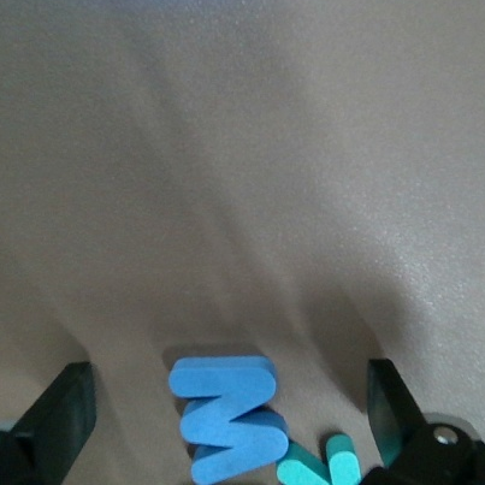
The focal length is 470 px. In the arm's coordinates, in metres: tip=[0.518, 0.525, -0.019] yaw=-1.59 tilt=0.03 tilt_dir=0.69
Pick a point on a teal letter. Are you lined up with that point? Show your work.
Teal letter: at (320, 463)
Where the gripper would land: (231, 367)
Gap right in the picture ≈ 0.029 m
Gap up in the picture ≈ -0.023 m
Picture right, in the arm's axes = (cos(yaw), sin(yaw)) = (cos(-1.59), sin(-1.59)) = (-0.019, -1.000)
Picture up, in the arm's axes = (-sin(yaw), cos(yaw)) = (1.000, -0.019)
Move = gap right · picture right + gap up · picture up = 0.029 · (-0.019, -1.000) + (-0.023) · (1.000, -0.019) = (-0.024, -0.029) m
Goal = tip + move = (0.518, 0.525) + (-0.024, -0.029) = (0.494, 0.496) m
Distance to move = √((-0.024)² + (-0.029)²) = 0.038 m
Lined up (within 0.02 m)? 0.038 ≥ 0.02, so no
